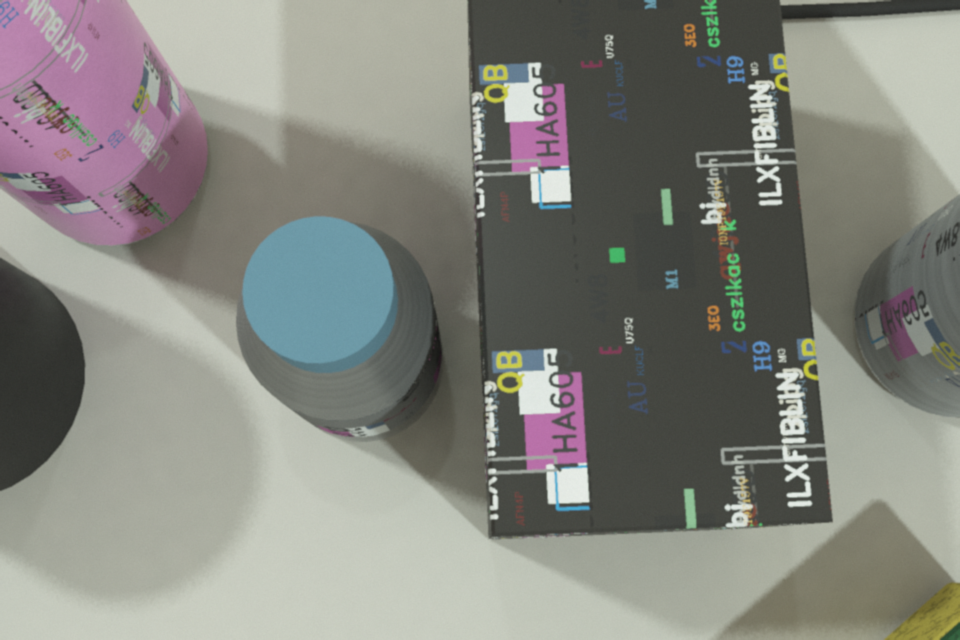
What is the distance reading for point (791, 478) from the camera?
0.751 feet

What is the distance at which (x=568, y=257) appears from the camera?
0.781ft

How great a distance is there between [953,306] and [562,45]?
104mm

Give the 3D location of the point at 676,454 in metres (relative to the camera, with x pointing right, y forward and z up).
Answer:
(0.040, 0.230, -0.027)

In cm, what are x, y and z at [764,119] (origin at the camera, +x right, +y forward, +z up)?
(6.1, 24.4, 4.3)

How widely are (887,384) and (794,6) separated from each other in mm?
113

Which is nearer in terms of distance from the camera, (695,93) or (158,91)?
(695,93)

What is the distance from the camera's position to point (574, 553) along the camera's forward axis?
1.001ft

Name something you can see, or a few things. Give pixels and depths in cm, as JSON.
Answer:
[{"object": "box", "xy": [641, 270], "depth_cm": 23.7}]

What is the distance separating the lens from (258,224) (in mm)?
323

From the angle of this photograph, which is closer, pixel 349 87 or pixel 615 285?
pixel 615 285

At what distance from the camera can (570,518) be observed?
22.7cm

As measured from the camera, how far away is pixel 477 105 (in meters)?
0.24

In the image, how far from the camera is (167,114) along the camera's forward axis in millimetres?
282

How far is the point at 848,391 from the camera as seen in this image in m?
0.31

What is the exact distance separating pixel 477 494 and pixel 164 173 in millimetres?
118

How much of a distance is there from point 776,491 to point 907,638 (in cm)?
8.8

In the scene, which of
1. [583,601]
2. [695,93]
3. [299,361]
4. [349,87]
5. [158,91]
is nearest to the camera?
[299,361]
